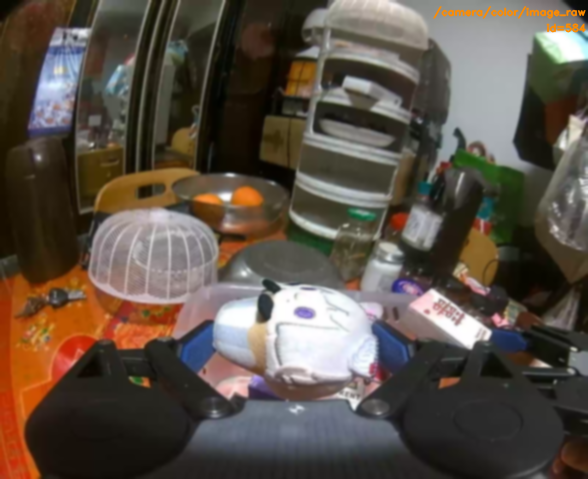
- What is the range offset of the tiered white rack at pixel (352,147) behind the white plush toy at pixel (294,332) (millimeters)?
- Approx. 395 mm
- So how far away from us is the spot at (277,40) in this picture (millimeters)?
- Approx. 1023 mm
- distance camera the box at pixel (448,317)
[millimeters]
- Approx. 178 mm
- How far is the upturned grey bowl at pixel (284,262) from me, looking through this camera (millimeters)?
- Approx. 447 mm
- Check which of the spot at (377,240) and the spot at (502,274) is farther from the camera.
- The spot at (502,274)
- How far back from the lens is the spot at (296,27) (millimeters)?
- Approx. 1031 mm
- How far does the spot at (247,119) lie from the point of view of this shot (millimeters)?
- Approx. 1166 mm
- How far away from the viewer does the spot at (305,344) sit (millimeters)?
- Approx. 112 mm
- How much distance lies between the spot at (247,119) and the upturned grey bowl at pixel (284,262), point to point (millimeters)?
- Approx. 1004 mm
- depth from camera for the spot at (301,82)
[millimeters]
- Approx. 1097 mm
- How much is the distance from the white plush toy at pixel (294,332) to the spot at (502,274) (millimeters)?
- Approx. 961 mm
